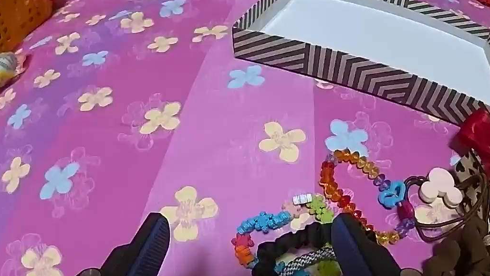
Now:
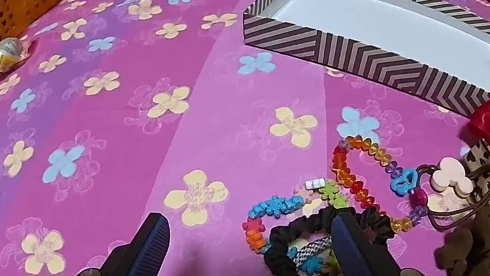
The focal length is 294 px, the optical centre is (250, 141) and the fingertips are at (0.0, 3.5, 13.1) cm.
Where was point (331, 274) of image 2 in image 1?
out of view
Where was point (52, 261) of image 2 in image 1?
out of view
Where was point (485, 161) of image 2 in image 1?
[474, 171]
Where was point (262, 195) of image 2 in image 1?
[251, 211]
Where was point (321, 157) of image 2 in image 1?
[309, 172]
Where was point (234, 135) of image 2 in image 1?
[224, 151]
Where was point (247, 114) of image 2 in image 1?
[237, 130]
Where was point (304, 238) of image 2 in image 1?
[292, 253]
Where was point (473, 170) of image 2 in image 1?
[462, 180]
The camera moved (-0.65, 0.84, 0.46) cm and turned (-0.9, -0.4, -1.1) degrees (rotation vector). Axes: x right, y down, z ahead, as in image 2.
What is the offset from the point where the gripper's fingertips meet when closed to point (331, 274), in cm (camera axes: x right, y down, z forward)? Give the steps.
In image 1: out of view, so can't triangulate
Depth by eye ~ 13.6 cm
Right of the camera ~ 4.2 cm
Down from the camera ~ 6.9 cm
Offset = (right, down, depth) - fingertips = (4.2, 6.9, 13.6) - (0.0, 3.5, 13.1) = (4.2, 3.4, 0.5) cm
If I closed now, would that point be between the fingertips? no
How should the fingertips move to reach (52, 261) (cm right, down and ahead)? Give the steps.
In image 1: out of view, so can't triangulate
Depth by eye ~ 15.2 cm
Right of the camera ~ -13.3 cm
Down from the camera ~ 8.0 cm
Offset = (right, down, depth) - fingertips = (-13.3, 8.0, 15.2) - (0.0, 3.5, 13.1) = (-13.3, 4.5, 2.1) cm
If I closed now, would that point be between the fingertips? no
